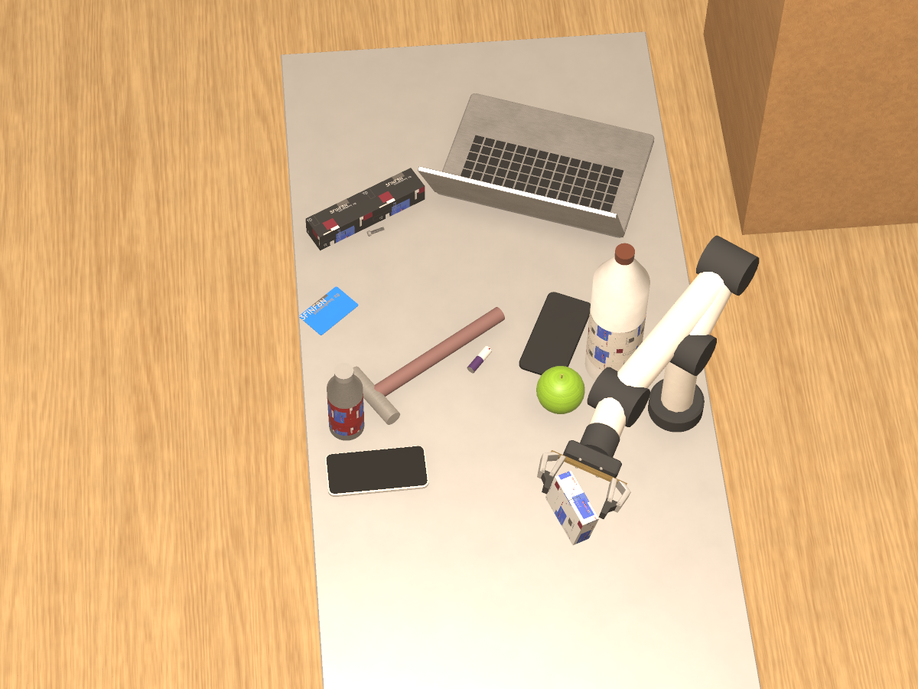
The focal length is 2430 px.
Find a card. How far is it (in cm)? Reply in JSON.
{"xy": [328, 311], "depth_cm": 397.7}
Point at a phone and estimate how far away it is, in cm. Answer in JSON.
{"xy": [555, 333], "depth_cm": 394.9}
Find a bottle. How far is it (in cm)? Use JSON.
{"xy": [345, 403], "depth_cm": 375.0}
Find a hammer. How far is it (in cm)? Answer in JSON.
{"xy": [422, 364], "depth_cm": 389.4}
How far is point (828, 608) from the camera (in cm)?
459.5
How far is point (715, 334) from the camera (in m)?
4.939
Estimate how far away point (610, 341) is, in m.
3.796
